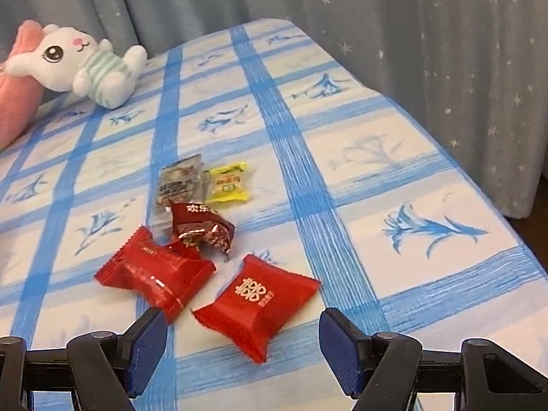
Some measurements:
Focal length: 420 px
**Question:** The dark red wrapper @ (x=195, y=221) or the red snack packet @ (x=260, y=299), farther from camera?
**Answer:** the dark red wrapper

**Question:** I'm curious how long the dark red wrapper @ (x=195, y=221) is. Report lengths in cm.
**Answer:** about 4.3 centimetres

**Question:** Is the dark red wrapper @ (x=195, y=221) more than 1.1 centimetres wide, edge to edge? True or false?
**Answer:** true

